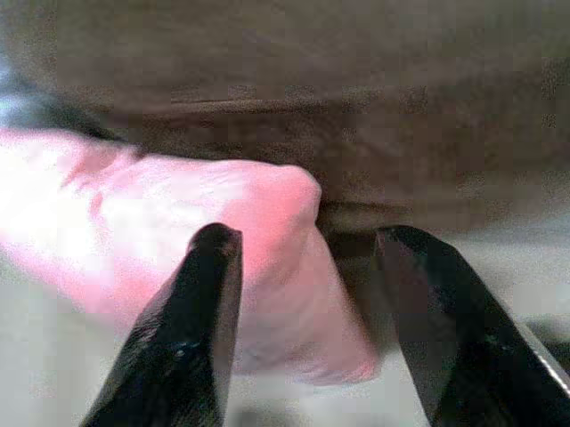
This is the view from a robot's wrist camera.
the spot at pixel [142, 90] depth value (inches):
7.5
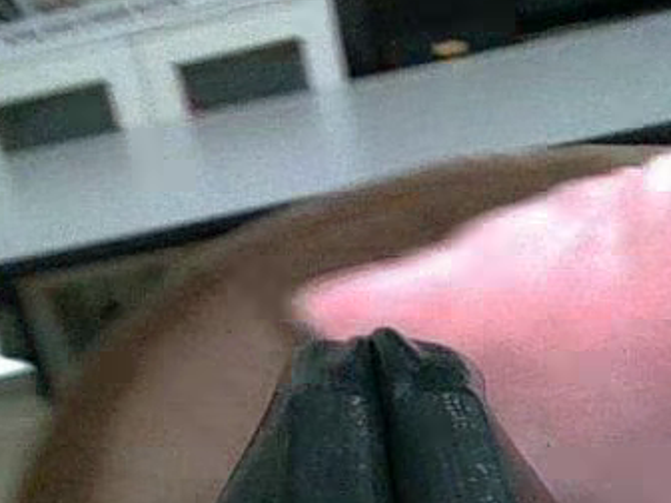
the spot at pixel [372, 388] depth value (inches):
3.2
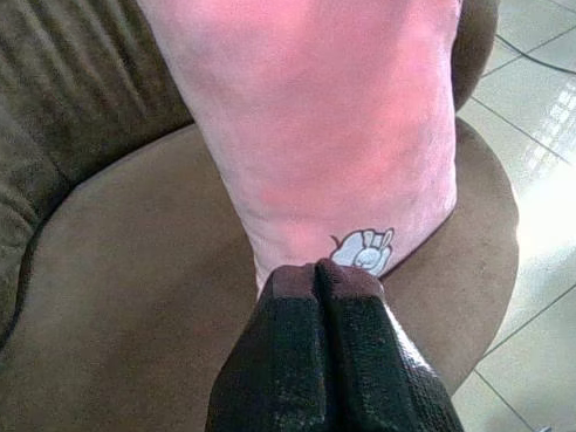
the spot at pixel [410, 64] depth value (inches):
13.8
